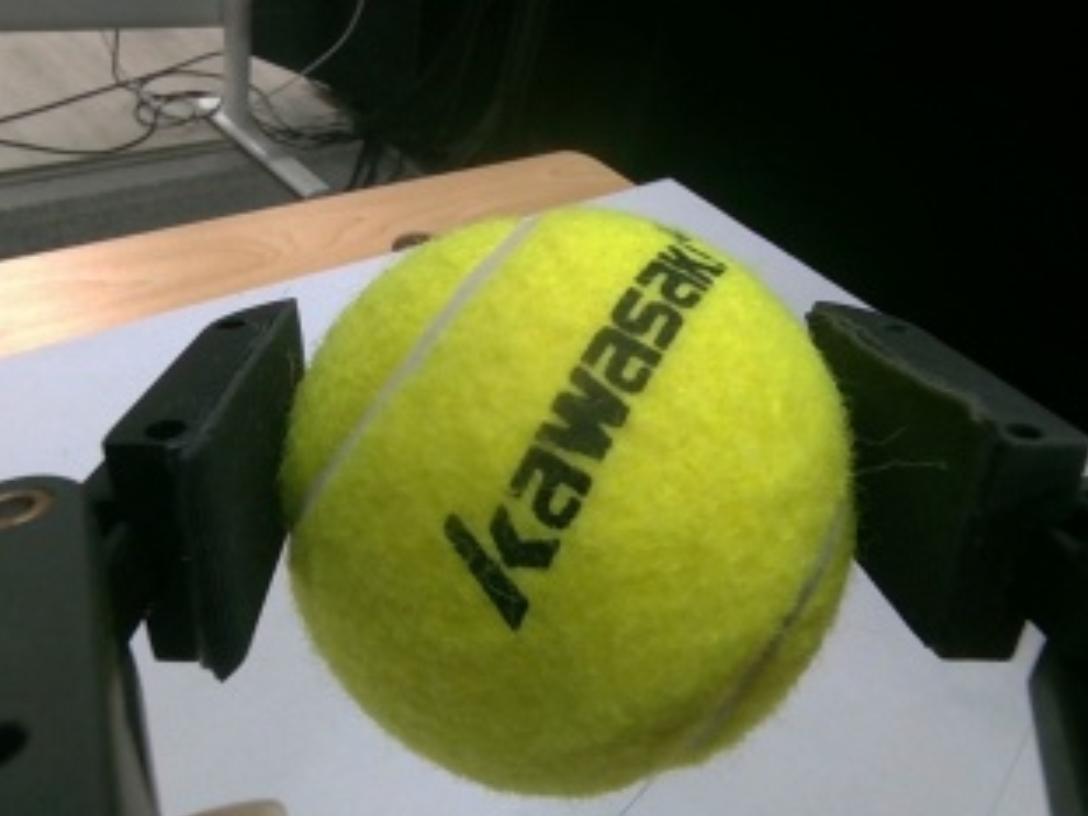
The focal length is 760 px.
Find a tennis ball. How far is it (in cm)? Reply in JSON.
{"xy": [568, 457], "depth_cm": 7.5}
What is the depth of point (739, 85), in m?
1.244
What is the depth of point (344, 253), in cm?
49.0
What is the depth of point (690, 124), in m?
1.354
